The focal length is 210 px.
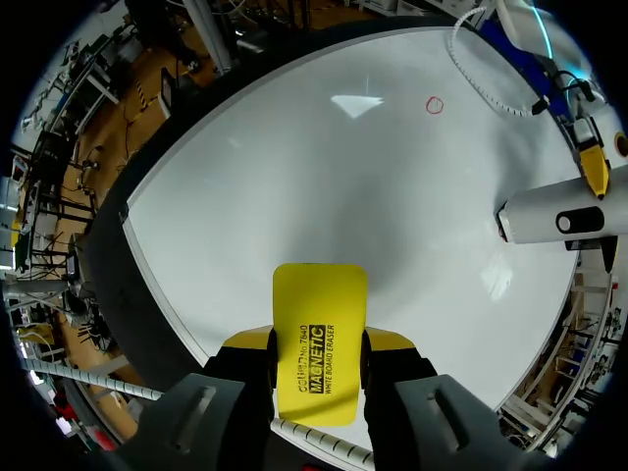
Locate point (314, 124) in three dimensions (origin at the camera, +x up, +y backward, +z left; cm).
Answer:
(11.1, -17.7, 0.4)

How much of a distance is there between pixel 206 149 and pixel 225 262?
119 mm

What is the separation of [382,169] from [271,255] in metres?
0.123

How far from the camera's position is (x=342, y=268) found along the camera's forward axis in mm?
96

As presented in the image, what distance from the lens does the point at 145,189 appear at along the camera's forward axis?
174mm

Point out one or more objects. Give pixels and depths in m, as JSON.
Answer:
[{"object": "eraser", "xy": [320, 339], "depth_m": 0.089}]

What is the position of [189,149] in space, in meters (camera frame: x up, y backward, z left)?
(0.098, -0.177, 0.140)

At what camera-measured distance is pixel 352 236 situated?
0.168 meters

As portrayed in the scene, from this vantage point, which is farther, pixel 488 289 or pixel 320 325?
pixel 488 289

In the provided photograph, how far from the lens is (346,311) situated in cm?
9.2

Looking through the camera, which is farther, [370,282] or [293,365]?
[370,282]

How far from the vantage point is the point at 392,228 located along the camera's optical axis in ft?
0.552

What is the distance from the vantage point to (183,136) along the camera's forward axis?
0.588 ft

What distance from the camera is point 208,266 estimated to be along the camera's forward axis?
166 mm

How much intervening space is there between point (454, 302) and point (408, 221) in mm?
93

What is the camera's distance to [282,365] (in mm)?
87

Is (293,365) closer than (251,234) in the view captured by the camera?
Yes

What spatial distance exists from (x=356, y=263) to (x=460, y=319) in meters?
0.126
